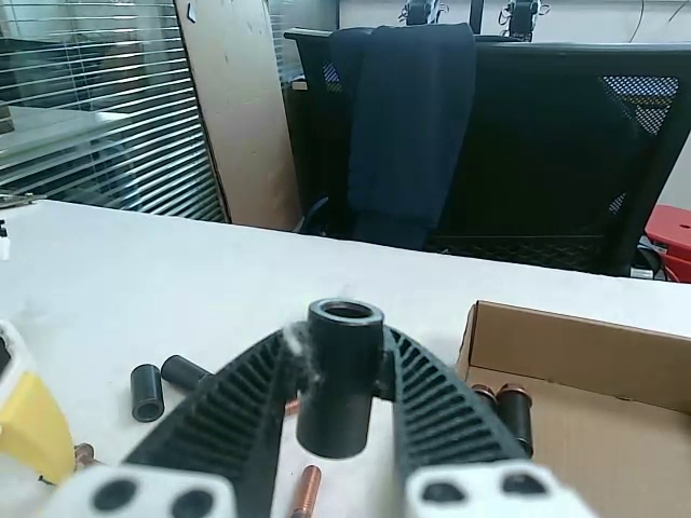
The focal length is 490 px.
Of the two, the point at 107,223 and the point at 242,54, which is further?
the point at 242,54

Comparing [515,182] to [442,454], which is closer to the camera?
[442,454]

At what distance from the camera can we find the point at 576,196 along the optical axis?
0.591 m

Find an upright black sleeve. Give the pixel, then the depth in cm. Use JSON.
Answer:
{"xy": [340, 379], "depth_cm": 12.3}

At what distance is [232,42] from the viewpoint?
3.982 feet

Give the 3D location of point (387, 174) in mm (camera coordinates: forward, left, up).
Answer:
(488, -31, 86)

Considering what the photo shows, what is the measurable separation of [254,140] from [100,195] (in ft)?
1.470

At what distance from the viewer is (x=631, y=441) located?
264 millimetres

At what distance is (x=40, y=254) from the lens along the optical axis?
0.468m

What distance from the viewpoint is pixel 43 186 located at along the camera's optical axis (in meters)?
0.875

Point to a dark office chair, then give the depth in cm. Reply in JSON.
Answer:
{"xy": [540, 140], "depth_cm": 52.6}

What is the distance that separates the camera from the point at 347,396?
0.407 feet

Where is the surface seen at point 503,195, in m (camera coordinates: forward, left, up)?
(0.585, -0.177, 0.076)

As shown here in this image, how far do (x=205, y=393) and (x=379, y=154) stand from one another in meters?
0.411

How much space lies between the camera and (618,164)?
0.555 metres

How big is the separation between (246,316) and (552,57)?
1.176ft

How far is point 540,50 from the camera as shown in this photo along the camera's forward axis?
0.446 meters

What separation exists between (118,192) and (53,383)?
81.2cm

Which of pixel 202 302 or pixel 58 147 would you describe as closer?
pixel 202 302
